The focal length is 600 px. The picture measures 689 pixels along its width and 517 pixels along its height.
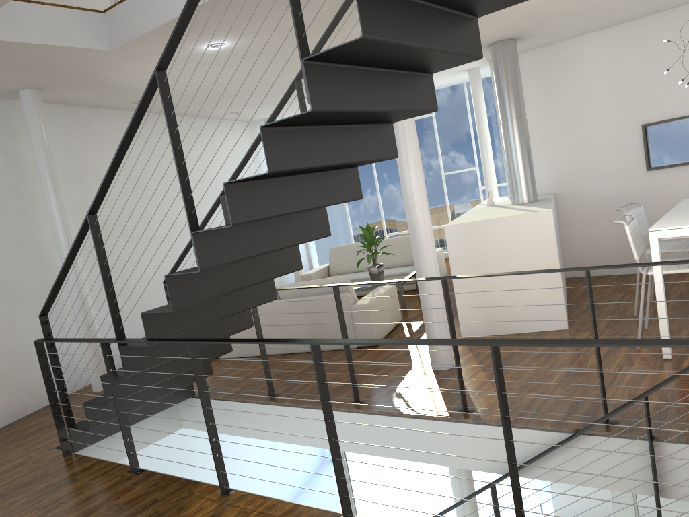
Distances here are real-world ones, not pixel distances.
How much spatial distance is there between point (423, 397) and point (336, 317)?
1.44m

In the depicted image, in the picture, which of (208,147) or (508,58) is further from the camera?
(208,147)

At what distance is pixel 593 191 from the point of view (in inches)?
219

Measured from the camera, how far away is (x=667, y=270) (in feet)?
11.1

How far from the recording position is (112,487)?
2942 mm

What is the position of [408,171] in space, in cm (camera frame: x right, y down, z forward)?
(39, -62, 362)

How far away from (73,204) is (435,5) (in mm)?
4035

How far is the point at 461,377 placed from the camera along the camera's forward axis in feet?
10.0

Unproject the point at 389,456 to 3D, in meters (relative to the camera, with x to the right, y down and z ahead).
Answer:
(0.25, 1.01, 3.31)

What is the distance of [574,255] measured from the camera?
5786 mm

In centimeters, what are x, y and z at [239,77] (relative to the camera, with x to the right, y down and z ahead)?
(-95, -179, 544)

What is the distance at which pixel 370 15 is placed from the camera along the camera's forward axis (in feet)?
6.08

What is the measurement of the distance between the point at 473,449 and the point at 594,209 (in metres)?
3.44

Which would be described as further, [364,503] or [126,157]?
[126,157]

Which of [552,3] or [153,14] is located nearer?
[153,14]

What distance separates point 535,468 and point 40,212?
4.19 metres

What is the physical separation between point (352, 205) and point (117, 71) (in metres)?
5.10

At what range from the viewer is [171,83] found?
17.0 feet

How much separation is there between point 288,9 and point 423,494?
345 cm

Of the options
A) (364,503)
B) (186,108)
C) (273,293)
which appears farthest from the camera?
(186,108)

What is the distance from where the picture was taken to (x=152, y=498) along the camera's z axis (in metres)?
2.74

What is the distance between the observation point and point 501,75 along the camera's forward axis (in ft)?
16.3

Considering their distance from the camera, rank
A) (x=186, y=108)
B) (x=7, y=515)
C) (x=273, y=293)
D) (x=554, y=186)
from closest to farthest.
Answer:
1. (x=7, y=515)
2. (x=273, y=293)
3. (x=554, y=186)
4. (x=186, y=108)
